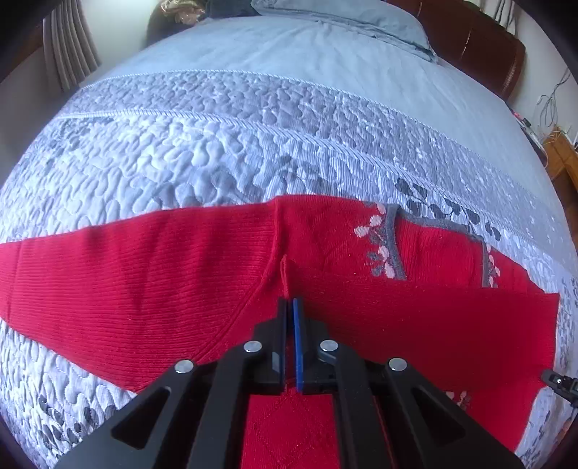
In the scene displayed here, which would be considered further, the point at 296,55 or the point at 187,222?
the point at 296,55

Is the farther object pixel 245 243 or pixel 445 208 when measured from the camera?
pixel 445 208

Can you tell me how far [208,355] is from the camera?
0.420 ft

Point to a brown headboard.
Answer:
[480,42]

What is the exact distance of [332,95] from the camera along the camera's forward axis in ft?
0.950

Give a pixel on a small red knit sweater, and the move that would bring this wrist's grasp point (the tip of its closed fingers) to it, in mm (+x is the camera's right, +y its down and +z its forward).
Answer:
[152,275], offset (-102, -12, 13)

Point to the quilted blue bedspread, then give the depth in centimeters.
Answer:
[216,152], 21.2 centimeters

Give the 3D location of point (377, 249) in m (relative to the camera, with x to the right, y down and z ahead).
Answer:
(0.078, 0.003, 0.184)

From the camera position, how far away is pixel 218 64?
0.315 m

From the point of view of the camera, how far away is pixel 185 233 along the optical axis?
0.535 ft

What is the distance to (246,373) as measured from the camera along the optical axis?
66 millimetres

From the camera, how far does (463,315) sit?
152mm

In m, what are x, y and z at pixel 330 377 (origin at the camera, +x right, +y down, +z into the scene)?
(0.015, 0.047, 0.068)

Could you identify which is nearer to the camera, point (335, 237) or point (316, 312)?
point (316, 312)

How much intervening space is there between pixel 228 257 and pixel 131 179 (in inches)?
5.70

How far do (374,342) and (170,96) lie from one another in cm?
40.6

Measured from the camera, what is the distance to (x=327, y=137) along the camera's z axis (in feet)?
0.802

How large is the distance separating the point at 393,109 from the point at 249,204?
313mm

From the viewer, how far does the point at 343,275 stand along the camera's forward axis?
0.165 meters

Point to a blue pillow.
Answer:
(347, 22)

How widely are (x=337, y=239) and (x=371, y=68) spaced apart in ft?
1.608
